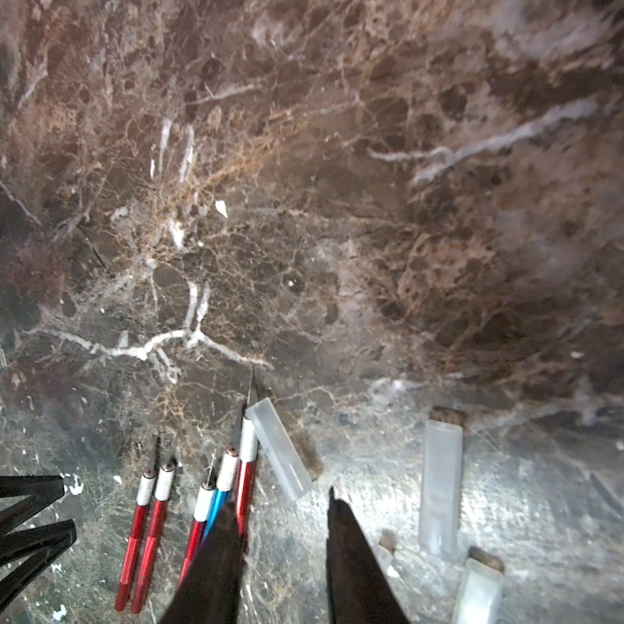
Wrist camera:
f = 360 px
Along the tool axis, the cap at (441, 481) sits beyond the tool tip by 1in.
With respect to the gripper tips, the lateral displacement of the cap at (441, 481) is 2in to the right.
